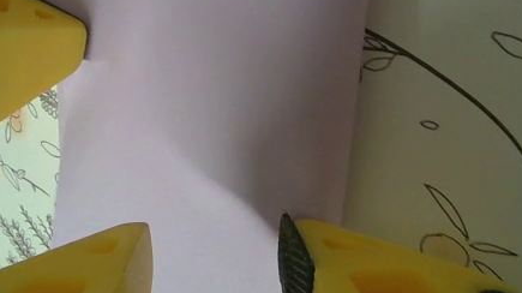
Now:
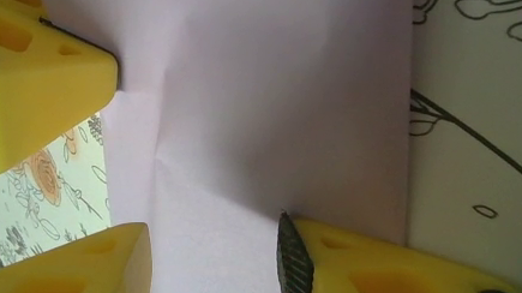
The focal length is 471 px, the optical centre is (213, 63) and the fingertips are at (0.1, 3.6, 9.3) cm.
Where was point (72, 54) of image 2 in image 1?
[49, 18]
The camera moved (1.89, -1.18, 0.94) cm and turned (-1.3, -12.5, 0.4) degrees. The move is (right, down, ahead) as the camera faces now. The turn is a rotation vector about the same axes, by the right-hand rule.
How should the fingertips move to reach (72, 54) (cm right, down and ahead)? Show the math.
Match in image 1: (49, 18)
Lens distortion: small
With the camera's turn undone = (49, 18) rotated by (1.3, 12.5, -0.4) degrees = (157, 10)
Disparity in x = 157 - 72 = 85 px
Pixels from centre = 157 - 213 = -56 px
Depth = (focal length * move right - pixels from centre * move ahead) / disparity = (471 * 1.89 - (-56) * 0.94) / 85 = (890.19 - (-52.64)) / 85 = 942.83 / 85 = 11.1 cm
Right of the camera = (x - centre x) * depth / focal length = (72 - 213) * 11.1 / 471 = -3.3 cm
Down from the camera = (y - centre y) * depth / focal length = (54 - 63) * 11.1 / 471 = -0.2 cm
Offset = (right, down, depth) - fingertips = (-3.3, -0.2, 11.1) - (0.1, 3.6, 9.3) = (-3.4, -3.8, 1.8) cm
Between the fingers? no
